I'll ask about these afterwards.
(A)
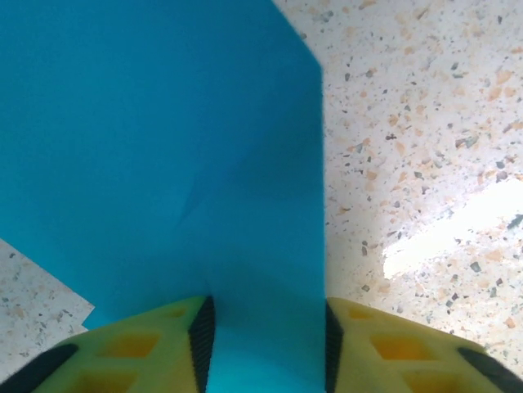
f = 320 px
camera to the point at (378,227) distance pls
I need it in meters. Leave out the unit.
0.101
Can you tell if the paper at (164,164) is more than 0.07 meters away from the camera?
yes
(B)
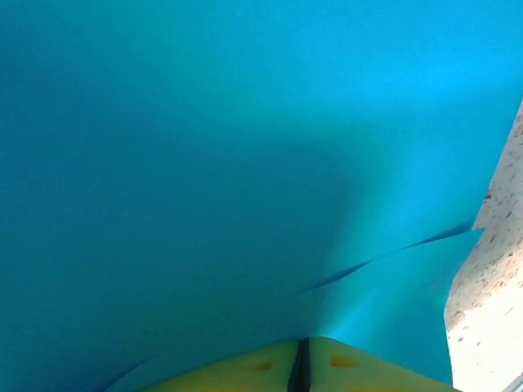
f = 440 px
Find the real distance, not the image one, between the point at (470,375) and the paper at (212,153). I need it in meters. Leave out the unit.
0.181
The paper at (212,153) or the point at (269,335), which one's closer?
paper at (212,153)
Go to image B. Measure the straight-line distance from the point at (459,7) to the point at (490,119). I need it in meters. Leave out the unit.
0.030
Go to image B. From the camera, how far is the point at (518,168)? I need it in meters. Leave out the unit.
0.110
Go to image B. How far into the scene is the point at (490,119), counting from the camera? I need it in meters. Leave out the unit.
0.089
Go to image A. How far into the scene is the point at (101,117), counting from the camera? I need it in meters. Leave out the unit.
0.102
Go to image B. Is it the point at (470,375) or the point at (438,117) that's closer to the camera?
point at (438,117)
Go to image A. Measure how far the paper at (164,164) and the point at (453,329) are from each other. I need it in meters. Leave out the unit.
0.108
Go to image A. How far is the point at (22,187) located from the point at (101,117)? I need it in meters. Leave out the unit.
0.041
